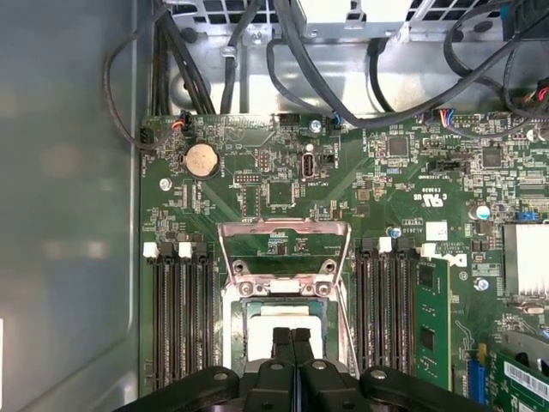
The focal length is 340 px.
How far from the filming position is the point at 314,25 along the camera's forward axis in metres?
0.135

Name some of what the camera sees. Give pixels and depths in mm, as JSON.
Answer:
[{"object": "cpu", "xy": [258, 336], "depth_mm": 201}, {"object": "cover", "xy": [283, 228], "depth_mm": 210}, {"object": "board", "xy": [256, 181], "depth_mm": 213}]

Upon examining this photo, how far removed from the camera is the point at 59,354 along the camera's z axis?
0.139 m

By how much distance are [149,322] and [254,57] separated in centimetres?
18.6

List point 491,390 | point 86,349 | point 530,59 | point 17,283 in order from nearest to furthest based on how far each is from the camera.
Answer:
1. point 17,283
2. point 86,349
3. point 491,390
4. point 530,59

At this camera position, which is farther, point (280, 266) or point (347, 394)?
point (280, 266)

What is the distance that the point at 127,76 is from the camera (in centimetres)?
20.1

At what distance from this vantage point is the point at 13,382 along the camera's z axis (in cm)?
11.5

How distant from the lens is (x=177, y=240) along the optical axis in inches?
8.34

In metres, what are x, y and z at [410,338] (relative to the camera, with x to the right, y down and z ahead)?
(0.082, 0.077, 0.202)

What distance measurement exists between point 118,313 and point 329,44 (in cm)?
21.6

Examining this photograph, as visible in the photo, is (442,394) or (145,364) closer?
(442,394)

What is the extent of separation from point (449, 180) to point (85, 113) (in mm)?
206

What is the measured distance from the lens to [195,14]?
0.212 metres

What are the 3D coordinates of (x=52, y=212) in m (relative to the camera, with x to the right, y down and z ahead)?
(-0.088, 0.001, 0.135)

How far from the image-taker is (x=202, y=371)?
10.7cm

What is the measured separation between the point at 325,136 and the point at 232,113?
0.066m

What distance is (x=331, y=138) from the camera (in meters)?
0.213
